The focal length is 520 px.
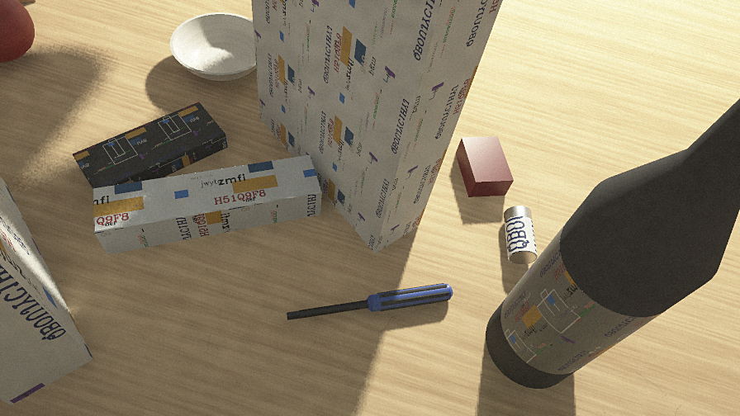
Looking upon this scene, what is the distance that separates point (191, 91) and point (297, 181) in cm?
19.0

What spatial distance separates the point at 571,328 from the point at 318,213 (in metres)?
0.25

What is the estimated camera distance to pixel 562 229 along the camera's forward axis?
32.4 centimetres

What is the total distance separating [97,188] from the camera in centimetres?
43.2

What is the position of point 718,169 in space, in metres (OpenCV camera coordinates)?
(0.155, -0.017, 0.230)

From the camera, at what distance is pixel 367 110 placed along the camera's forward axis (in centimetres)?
36.5

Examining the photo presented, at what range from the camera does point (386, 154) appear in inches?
14.65

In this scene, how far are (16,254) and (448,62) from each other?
0.29 m

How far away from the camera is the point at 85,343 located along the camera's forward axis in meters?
0.39

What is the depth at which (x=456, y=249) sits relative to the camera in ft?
1.59

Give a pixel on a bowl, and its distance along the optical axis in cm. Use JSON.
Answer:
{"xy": [215, 45], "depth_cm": 59.7}

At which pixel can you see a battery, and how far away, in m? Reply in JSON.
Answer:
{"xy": [519, 235], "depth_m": 0.473}

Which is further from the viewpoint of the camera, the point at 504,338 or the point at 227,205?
the point at 227,205

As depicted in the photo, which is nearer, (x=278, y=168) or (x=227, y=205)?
(x=227, y=205)

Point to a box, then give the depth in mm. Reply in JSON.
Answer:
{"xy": [153, 148], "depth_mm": 482}

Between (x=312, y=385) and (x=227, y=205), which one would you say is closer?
(x=312, y=385)

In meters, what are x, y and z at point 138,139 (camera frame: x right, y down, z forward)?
(-0.218, -0.064, 0.486)

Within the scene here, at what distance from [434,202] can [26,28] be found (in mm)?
451

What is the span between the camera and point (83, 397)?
0.38 m

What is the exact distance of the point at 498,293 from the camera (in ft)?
1.52

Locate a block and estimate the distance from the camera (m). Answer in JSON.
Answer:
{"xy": [483, 167], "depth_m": 0.514}
